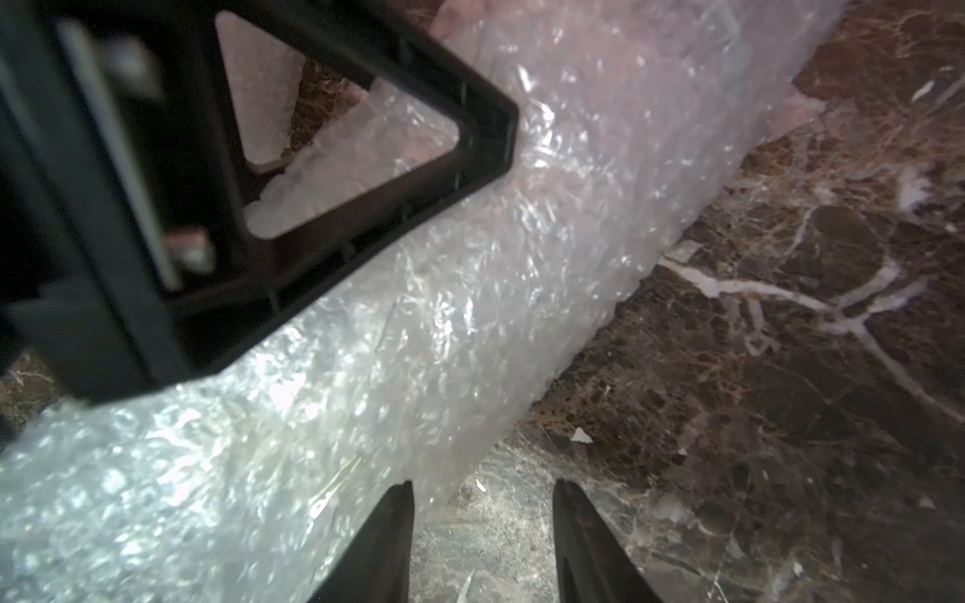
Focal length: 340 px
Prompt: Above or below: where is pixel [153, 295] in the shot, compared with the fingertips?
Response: above

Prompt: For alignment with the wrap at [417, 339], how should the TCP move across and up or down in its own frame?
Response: 0.015 meters to the left / 0.045 meters up

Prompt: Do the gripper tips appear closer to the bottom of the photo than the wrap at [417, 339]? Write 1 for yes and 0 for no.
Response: 1

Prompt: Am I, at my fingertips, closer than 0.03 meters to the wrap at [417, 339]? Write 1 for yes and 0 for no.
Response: 0

